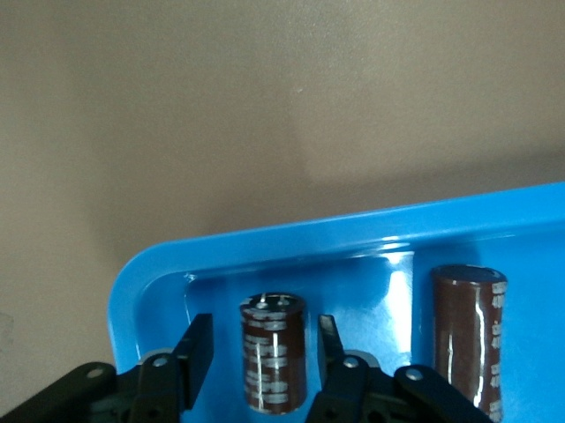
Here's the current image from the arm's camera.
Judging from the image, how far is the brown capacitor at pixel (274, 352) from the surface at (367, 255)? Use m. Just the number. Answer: 0.062
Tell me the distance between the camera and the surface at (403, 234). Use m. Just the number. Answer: 0.129
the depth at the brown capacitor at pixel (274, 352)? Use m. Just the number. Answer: 0.139
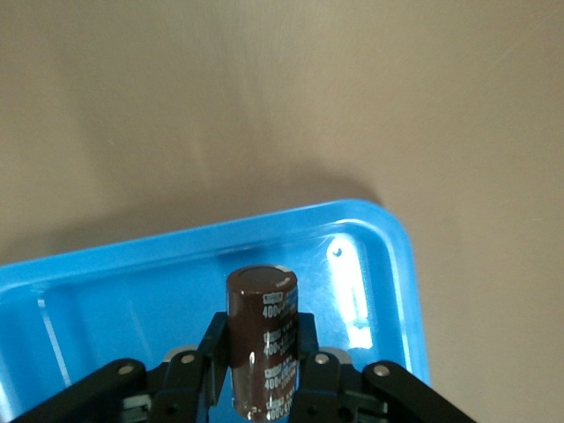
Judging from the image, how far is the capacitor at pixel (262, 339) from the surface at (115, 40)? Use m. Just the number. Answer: 0.187
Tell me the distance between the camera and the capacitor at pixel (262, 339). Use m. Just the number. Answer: 0.137
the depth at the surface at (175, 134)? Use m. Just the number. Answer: 0.207
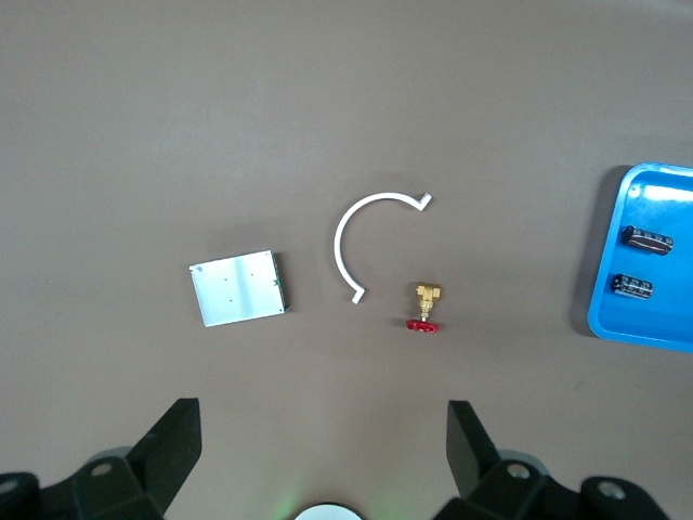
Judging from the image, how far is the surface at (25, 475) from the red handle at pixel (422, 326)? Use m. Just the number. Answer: 0.568
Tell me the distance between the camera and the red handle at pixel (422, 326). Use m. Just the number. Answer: 0.636
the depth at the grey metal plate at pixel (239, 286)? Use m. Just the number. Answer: 0.641
